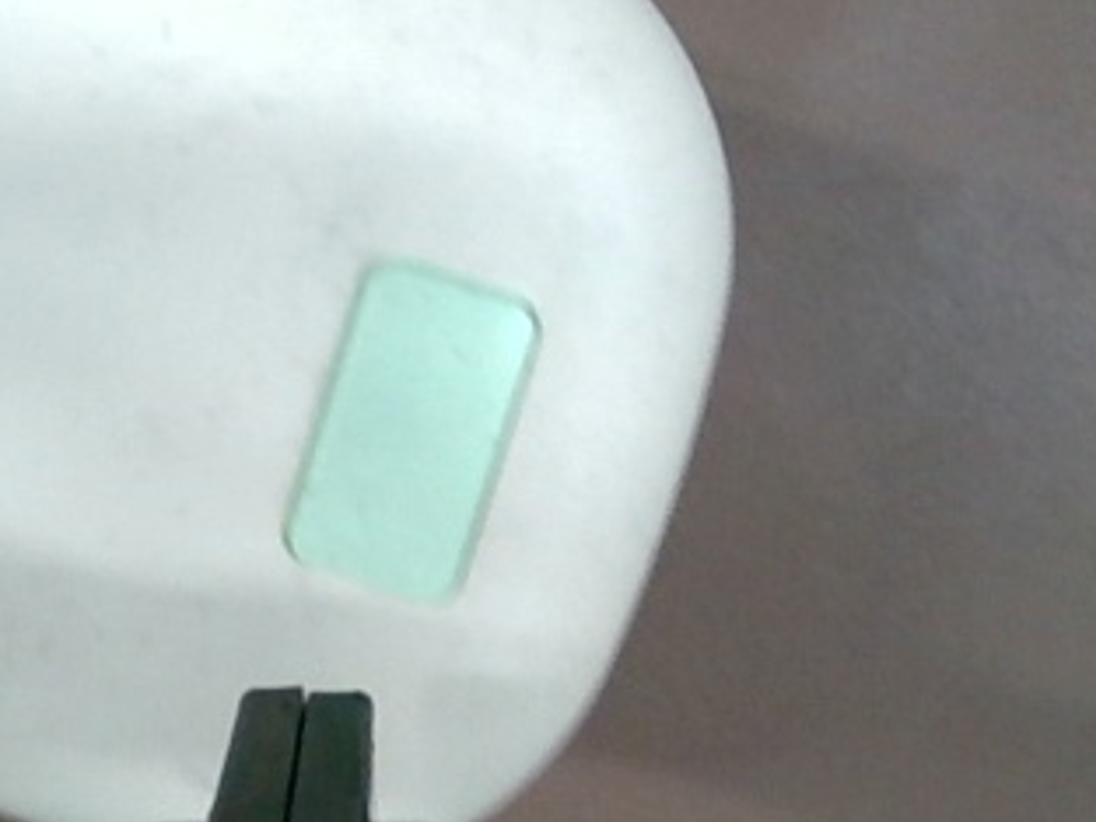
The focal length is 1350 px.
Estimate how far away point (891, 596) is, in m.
0.353
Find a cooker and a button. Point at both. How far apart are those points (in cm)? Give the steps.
Cooker: at (106, 271), depth: about 19.8 cm
Button: at (414, 424), depth: about 19.6 cm
Gap in the image plane: about 5.0 cm
Depth gap = 19.8 - 19.6 = 0.2 cm
Total distance = sqrt(gap in the image plane^2 + depth gap^2) = sqrt(5.0^2 + 0.2^2) = 5.0 cm
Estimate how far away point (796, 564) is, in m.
0.356
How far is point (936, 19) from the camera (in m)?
0.350
